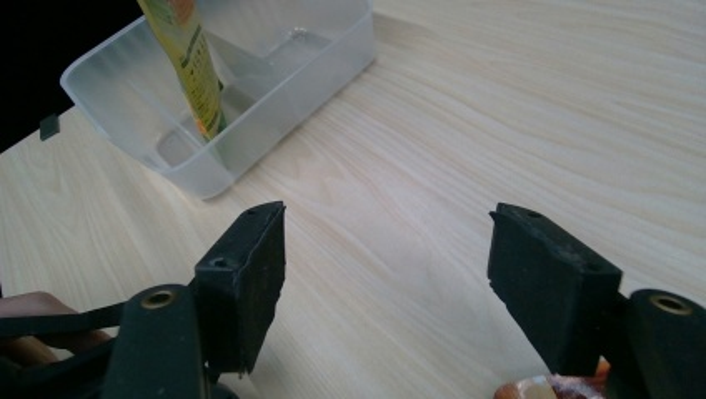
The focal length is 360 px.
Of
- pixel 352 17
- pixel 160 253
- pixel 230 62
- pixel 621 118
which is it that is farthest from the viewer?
pixel 230 62

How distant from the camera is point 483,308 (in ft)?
0.645

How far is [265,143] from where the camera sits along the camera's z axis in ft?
0.978

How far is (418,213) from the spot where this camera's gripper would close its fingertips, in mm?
133

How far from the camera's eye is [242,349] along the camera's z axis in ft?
0.226

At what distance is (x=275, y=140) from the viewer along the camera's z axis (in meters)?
0.306

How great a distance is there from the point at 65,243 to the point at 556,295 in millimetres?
380

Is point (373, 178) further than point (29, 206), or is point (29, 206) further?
point (29, 206)

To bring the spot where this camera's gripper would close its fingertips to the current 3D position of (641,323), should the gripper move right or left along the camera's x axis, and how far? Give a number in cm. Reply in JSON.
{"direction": "right", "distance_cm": 4.0}

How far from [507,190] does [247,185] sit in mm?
197

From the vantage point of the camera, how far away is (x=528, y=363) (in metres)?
0.177

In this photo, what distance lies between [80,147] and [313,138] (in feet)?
0.915

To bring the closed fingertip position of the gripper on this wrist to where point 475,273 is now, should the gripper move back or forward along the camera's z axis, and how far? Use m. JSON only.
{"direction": "forward", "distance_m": 0.096}

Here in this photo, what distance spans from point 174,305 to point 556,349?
75mm

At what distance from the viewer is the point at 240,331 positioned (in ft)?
0.225

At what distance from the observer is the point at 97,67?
30.1 cm

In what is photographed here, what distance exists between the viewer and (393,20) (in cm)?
37.9

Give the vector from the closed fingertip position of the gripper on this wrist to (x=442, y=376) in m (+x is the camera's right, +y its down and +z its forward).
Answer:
(0.037, 0.084, 0.071)

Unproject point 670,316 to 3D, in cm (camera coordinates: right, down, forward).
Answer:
(5.4, 2.0, 6.1)

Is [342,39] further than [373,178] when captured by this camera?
Yes

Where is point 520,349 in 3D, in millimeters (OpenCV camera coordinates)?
(84, 76, 181)

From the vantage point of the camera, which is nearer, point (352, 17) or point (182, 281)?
point (182, 281)

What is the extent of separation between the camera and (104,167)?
0.364m

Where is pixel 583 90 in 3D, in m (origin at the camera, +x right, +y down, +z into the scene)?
(0.169, -0.080, 0.263)

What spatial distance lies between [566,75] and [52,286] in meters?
0.438

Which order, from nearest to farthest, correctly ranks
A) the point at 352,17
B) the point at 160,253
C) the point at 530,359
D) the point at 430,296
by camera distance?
1. the point at 530,359
2. the point at 430,296
3. the point at 160,253
4. the point at 352,17

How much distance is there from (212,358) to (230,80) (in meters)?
0.363
